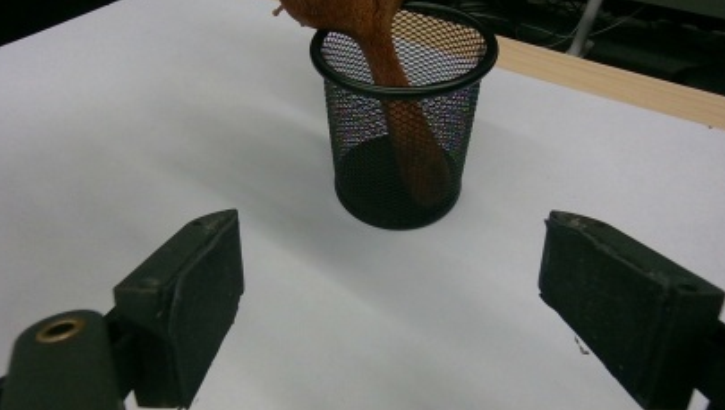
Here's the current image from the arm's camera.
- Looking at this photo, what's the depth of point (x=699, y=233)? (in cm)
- 22.7 cm
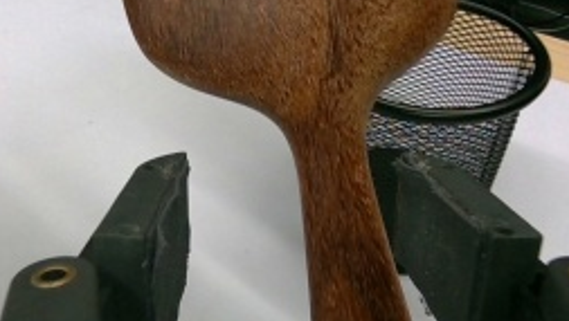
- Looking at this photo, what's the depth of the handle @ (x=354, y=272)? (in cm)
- 10.9 cm
